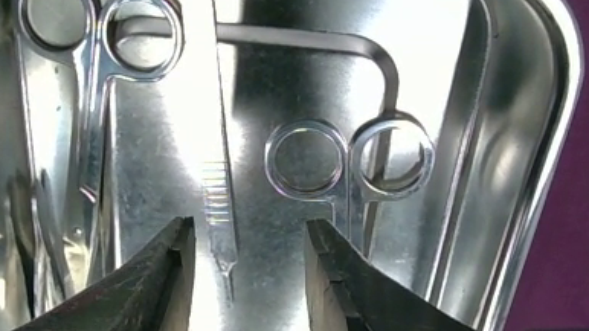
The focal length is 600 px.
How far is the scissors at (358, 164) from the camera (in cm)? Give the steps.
Physical span ≈ 4.4 cm
Edges: (297, 121), (404, 197)
Span in pixels = sqrt((404 - 297)^2 + (197 - 121)^2) = 131 px
Distance = focal length * physical span / span in pixels = 600 * 4.4 / 131 = 20.2 cm
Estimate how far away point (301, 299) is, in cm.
22.1
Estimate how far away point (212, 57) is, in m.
0.183
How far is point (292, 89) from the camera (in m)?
0.187
